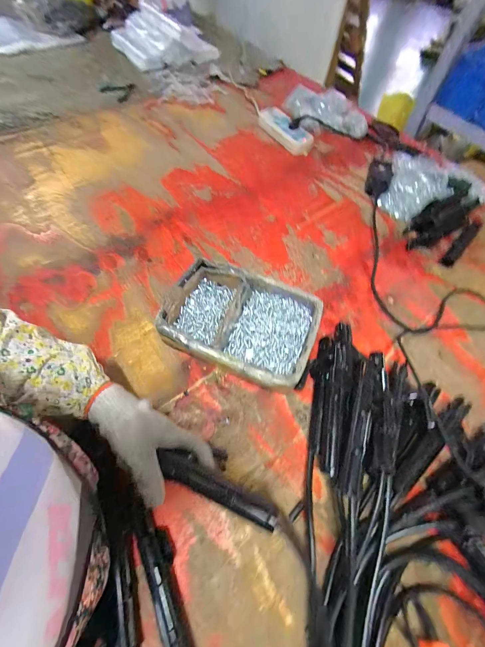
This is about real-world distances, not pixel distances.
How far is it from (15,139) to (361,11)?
8.183ft

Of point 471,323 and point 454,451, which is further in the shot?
point 471,323

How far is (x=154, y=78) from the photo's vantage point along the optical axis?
0.927m

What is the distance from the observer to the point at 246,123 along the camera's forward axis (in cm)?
90.0

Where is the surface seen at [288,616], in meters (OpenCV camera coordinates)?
(0.056, 0.358, 0.324)

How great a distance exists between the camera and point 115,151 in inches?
32.14

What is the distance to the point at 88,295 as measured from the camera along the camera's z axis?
51.5cm

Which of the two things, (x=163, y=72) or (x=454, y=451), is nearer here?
(x=454, y=451)

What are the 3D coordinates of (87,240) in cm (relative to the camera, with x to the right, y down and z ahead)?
(-33.7, -18.1, 57.8)

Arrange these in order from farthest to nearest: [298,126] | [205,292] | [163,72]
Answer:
1. [163,72]
2. [298,126]
3. [205,292]

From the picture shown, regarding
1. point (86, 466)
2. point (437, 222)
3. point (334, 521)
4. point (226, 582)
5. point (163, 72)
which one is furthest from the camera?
point (163, 72)

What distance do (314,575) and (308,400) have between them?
0.222 metres

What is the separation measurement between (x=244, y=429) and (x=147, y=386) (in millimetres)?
174

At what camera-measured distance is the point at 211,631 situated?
1.038 feet

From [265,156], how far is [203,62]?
0.558m

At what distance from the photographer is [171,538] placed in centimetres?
35.1

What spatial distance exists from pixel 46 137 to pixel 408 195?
0.978 meters

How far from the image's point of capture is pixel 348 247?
61.0 cm

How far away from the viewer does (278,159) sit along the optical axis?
0.759 metres

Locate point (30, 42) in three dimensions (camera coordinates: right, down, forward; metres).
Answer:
(-0.755, -1.000, 0.947)

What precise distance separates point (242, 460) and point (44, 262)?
54.6 cm

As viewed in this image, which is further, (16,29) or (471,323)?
(16,29)

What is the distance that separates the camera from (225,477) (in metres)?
0.343
